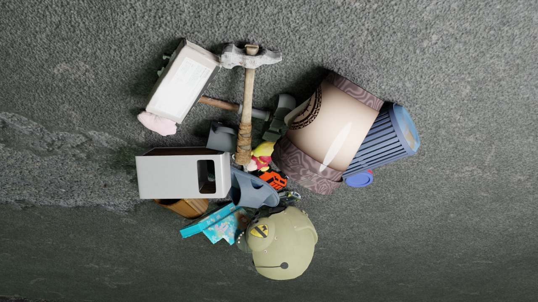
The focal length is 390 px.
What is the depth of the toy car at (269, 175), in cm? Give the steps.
Edges: (257, 170), (283, 187)
True size ≈ 9.6 cm
Apparent size = √((283 - 257)² + (187 - 170)²) = 31 px
Distance = focal length · true size / apparent size = 390 · 9.6 / 31 = 120.8 cm
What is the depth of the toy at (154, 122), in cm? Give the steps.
Edges: (137, 116), (176, 131)
True size ≈ 10.6 cm
Apparent size = √((176 - 137)² + (131 - 116)²) = 42 px
Distance = focal length · true size / apparent size = 390 · 10.6 / 42 = 98.4 cm
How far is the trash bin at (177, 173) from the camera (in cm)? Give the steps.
Edges: (136, 173), (230, 171)
True size ≈ 25.4 cm
Apparent size = √((230 - 136)² + (173 - 171)²) = 94 px
Distance = focal length · true size / apparent size = 390 · 25.4 / 94 = 105.4 cm
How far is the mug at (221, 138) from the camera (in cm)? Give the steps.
Edges: (208, 134), (236, 139)
True size ≈ 7.2 cm
Apparent size = √((236 - 208)² + (139 - 134)²) = 28 px
Distance = focal length · true size / apparent size = 390 · 7.2 / 28 = 100.3 cm
